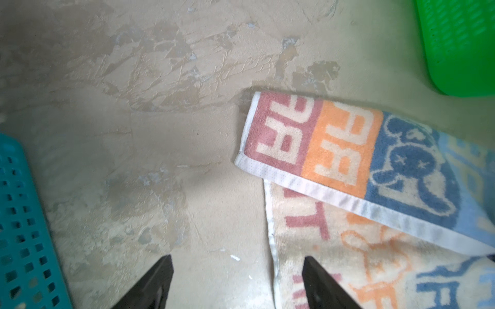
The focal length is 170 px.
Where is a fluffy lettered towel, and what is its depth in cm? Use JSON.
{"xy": [373, 163], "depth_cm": 17.1}
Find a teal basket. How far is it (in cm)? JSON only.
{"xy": [33, 246], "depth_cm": 13.9}
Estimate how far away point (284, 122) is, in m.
0.179
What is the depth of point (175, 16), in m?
0.196
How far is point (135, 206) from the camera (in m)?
0.171
